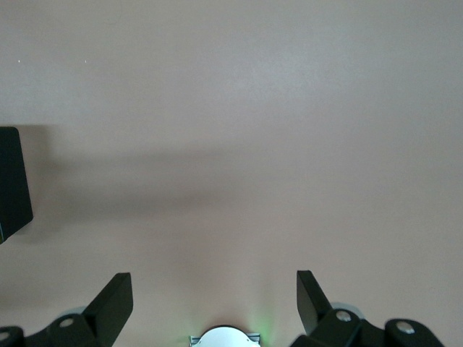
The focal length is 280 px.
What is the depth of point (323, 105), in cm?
59.6
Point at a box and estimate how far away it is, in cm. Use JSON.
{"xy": [11, 181], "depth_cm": 57.3}
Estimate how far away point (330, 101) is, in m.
0.593
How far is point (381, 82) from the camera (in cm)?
58.2
